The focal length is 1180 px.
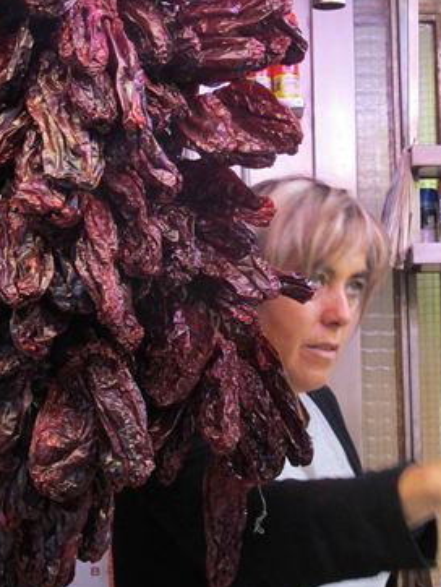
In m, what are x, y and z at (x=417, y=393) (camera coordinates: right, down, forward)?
(0.36, 0.18, 2.17)

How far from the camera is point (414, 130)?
1963mm

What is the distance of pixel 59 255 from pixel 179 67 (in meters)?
0.16

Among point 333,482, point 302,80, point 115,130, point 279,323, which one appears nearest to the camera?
point 115,130

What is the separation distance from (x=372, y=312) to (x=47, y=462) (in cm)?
149

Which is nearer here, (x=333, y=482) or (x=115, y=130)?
(x=115, y=130)

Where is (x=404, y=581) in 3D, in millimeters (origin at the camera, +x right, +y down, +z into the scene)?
(322, 504, 2096)

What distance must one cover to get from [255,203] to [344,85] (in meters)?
1.33

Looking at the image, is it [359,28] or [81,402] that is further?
[359,28]

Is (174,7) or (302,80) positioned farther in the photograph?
(302,80)

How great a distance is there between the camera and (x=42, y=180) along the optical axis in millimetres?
694

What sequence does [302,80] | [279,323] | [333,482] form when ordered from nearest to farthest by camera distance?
[333,482] → [279,323] → [302,80]

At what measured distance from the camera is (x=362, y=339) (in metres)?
2.16

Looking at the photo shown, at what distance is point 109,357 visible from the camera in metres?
0.73

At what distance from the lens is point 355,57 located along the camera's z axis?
2.25 meters

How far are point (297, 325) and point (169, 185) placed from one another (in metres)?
0.53

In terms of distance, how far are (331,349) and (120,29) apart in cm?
70

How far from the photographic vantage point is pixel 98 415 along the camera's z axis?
73cm

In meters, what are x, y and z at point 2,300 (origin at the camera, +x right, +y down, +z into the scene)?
(-0.13, 0.00, 0.72)

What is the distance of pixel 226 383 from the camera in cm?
80

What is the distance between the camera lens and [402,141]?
7.23ft

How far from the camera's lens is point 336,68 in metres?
2.12

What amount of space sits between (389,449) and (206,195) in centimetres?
144
